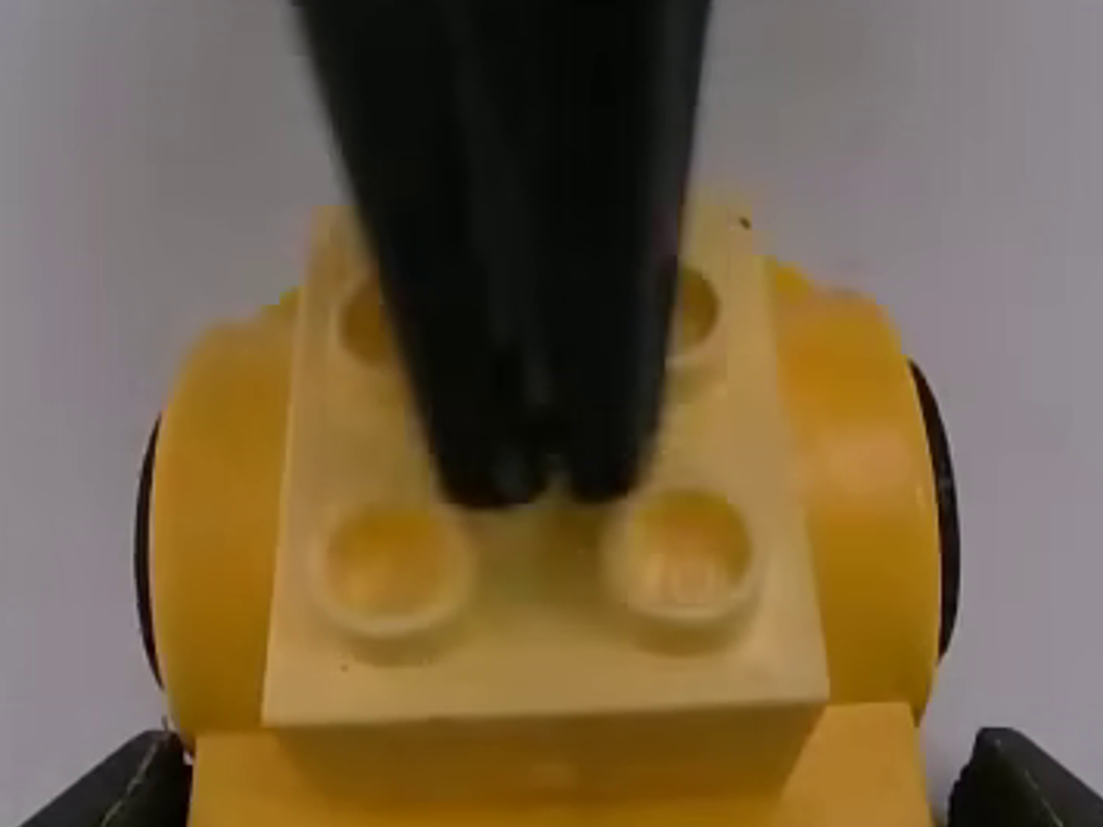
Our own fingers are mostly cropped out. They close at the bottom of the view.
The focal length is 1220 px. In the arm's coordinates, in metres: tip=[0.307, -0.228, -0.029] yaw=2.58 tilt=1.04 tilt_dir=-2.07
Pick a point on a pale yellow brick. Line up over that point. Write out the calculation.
Pale yellow brick: at (545, 632)
Where the gripper would land: (561, 807)
Gap right in the picture ≈ 0.001 m
Gap up in the picture ≈ 0.003 m
Picture right, in the arm's axes = (cos(yaw), sin(yaw)) = (cos(2.58), sin(2.58)) = (-0.846, 0.533)
Picture up, in the arm's axes = (-sin(yaw), cos(yaw)) = (-0.533, -0.846)
Move = gap right × picture right + gap up × picture up = 0.001 × (-0.846, 0.533) + 0.003 × (-0.533, -0.846) = (-0.002, -0.002) m
New position = tip + move = (0.307, -0.228) + (-0.002, -0.002) = (0.305, -0.230) m
Length of the move = √((-0.002)² + (-0.002)²) = 0.003 m
Lined up to begin with (within 0.02 m)? 0.003 < 0.02, so yes
